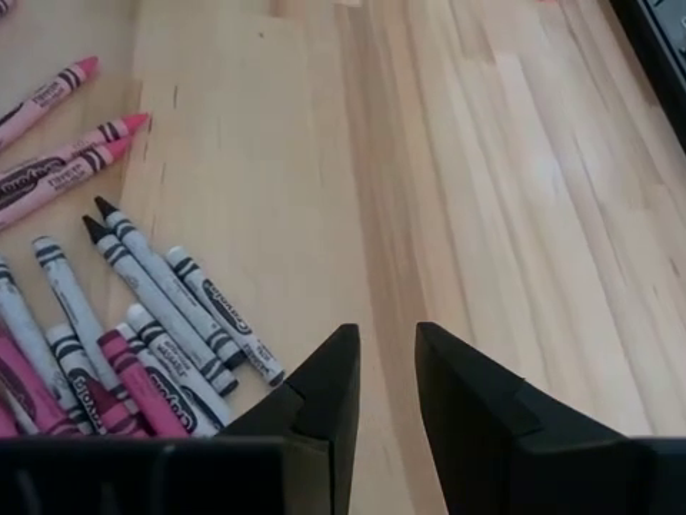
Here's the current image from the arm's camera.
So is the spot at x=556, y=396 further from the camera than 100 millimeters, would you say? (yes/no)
yes
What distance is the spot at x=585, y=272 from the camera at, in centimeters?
about 26.4 centimeters
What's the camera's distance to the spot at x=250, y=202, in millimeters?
about 219 millimeters
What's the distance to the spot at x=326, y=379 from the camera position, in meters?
about 0.076 meters
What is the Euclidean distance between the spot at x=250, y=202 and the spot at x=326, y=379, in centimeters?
about 15.6 centimeters
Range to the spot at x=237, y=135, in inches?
about 9.2 inches
